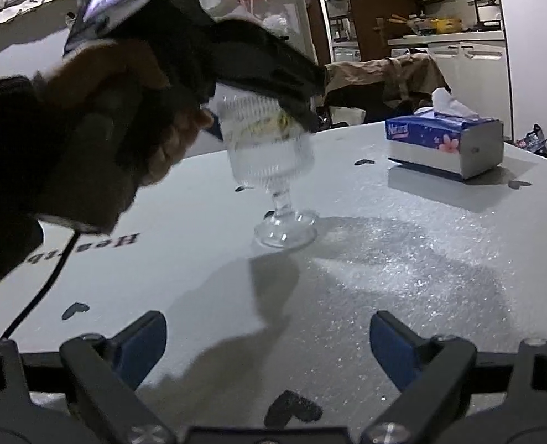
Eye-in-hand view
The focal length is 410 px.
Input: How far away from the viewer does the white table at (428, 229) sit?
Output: The white table at (428, 229) sits about 33.1 centimetres away.
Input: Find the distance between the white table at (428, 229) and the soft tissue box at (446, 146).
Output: Best guess: 12.6 centimetres.
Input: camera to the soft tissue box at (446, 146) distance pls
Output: The camera is 40.7 centimetres from the soft tissue box at (446, 146).
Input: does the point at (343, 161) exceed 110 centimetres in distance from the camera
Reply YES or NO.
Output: NO
